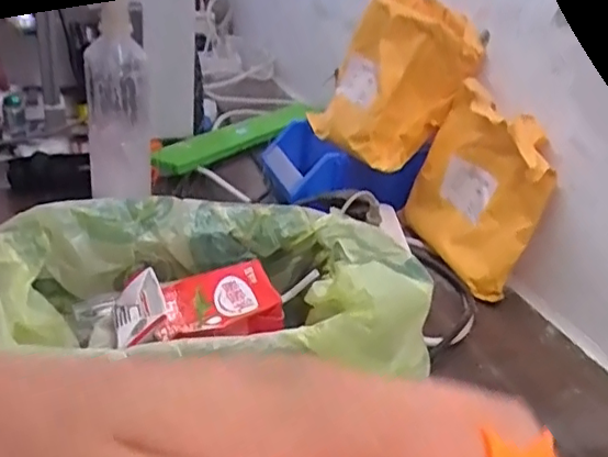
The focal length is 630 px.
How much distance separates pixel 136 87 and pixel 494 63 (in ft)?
1.13

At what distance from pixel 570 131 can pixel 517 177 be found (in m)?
0.06

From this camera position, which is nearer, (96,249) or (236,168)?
(96,249)

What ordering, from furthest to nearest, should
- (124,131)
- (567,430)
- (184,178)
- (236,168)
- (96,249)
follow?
(236,168) > (184,178) > (124,131) > (567,430) > (96,249)

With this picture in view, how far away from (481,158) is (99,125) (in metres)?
0.37

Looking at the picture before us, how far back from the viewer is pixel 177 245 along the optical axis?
445mm

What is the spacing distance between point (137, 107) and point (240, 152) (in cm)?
23.7

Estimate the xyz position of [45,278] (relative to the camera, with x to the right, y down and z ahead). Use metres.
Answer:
(-0.172, 0.033, 0.423)

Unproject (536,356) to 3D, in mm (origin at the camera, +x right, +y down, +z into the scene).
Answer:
(201, 111, 550)

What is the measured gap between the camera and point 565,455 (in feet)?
1.46

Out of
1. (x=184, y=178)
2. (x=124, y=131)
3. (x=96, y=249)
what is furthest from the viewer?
(x=184, y=178)

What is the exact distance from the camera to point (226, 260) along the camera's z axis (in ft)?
1.50

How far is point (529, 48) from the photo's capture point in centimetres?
56.9

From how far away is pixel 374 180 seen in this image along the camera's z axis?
67.1cm

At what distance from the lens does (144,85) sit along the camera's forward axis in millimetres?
574

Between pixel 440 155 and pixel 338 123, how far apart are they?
12.3cm

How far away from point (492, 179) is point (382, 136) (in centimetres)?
12.5

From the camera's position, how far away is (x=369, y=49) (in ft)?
2.17

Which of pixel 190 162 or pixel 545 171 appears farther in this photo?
pixel 190 162

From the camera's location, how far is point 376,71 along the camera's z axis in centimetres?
66.9

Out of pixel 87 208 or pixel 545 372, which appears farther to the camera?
pixel 545 372

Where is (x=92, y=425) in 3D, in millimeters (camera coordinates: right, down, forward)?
(-37, 35, 112)

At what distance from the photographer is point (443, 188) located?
0.65m
